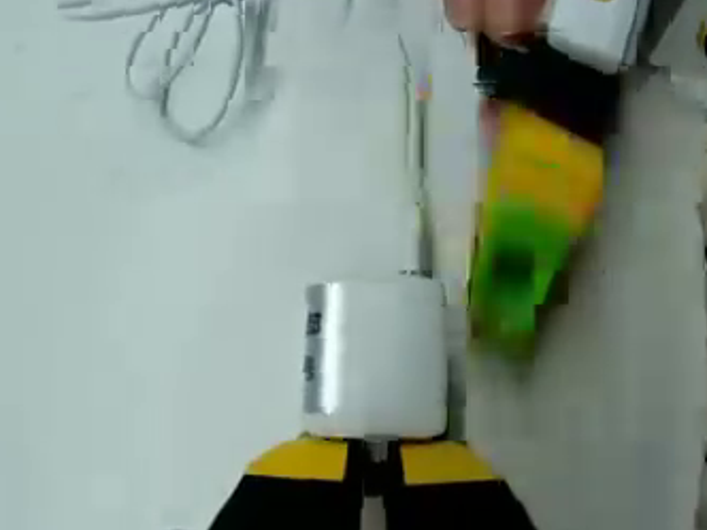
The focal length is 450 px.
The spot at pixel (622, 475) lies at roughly five inches from the camera.
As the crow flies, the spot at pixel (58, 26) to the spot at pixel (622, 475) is thirteen inches.
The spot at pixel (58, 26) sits seven inches from the camera.
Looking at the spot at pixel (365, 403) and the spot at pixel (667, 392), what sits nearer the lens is the spot at pixel (365, 403).
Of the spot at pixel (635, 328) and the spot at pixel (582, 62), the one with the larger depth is the spot at pixel (635, 328).
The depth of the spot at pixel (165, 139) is six inches.
